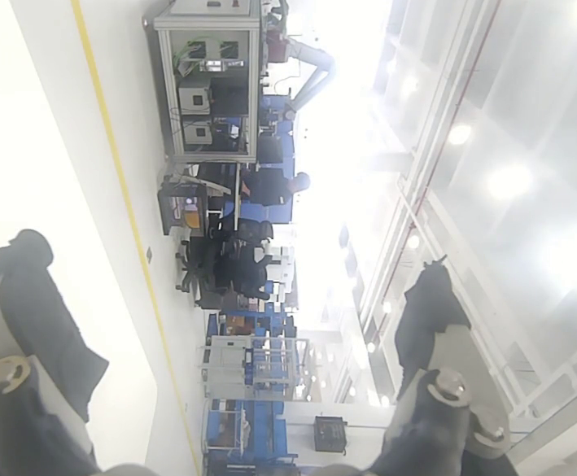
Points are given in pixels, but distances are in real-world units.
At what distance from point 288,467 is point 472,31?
22.902 ft

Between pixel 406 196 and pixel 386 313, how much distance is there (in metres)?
2.371

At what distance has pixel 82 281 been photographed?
535 millimetres

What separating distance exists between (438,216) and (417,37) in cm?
318.3

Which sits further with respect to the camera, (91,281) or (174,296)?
(174,296)

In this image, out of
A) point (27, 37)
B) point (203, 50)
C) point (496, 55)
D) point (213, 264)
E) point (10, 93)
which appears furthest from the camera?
point (496, 55)

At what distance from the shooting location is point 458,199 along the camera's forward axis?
243.55 inches

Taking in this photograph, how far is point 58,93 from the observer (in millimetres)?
1616

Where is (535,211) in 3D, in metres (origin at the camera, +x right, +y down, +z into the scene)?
(2.942, -0.283, 4.898)

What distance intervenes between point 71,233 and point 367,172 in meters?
6.939

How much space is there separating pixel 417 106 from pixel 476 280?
317.7 cm

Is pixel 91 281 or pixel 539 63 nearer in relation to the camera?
pixel 91 281

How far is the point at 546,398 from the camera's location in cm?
471.1

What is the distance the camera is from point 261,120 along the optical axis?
4.032 metres

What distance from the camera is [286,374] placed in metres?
5.817

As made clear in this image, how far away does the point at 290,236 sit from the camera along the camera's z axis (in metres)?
6.634

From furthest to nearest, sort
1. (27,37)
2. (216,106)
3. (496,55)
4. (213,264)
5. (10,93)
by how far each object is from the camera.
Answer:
(496,55) → (213,264) → (216,106) → (27,37) → (10,93)

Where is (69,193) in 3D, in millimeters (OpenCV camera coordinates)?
(-324, -64, 497)

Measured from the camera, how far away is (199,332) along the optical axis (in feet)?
18.033

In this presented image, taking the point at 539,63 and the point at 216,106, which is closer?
the point at 216,106

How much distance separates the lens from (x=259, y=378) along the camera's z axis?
5.593 meters

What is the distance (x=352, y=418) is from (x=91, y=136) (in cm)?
617.7

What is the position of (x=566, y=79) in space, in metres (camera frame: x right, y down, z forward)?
(2.997, -1.717, 4.566)
